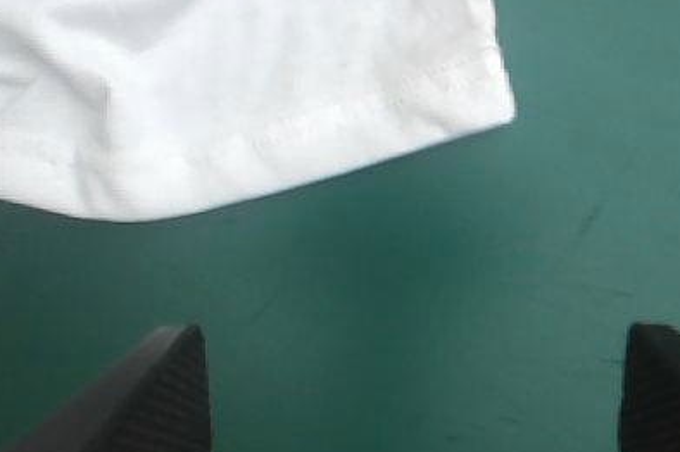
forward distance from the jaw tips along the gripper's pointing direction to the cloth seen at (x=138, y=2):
14.6 cm.
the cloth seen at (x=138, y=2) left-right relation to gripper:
Left.
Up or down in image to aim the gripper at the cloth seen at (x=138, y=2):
Up.
